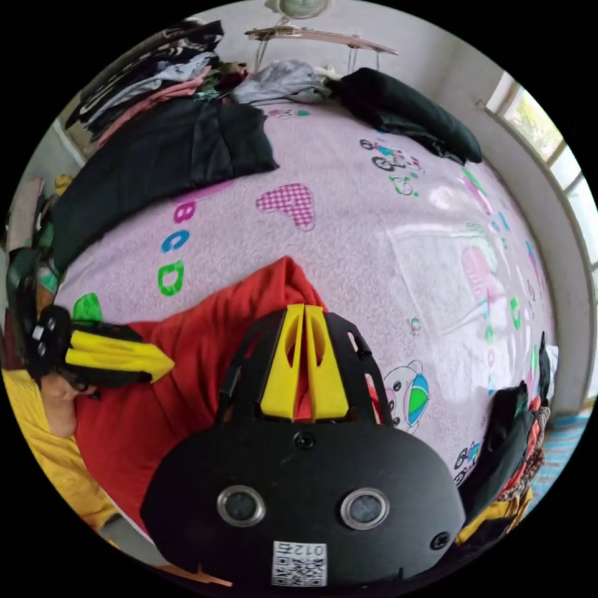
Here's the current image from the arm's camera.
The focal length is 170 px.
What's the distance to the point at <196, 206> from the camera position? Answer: Roughly 241 millimeters from the viewpoint.
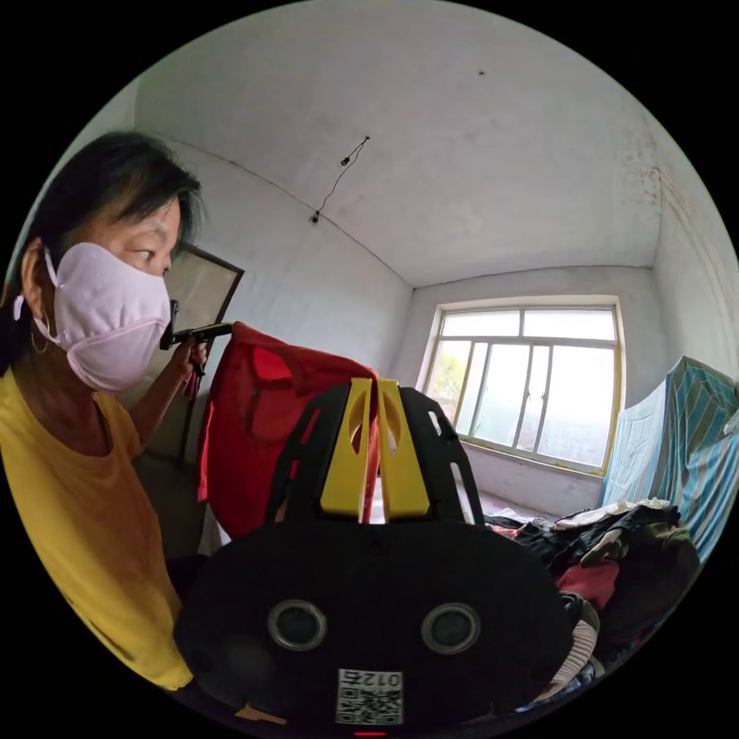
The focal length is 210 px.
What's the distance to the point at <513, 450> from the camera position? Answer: Roughly 2210 millimeters from the viewpoint.
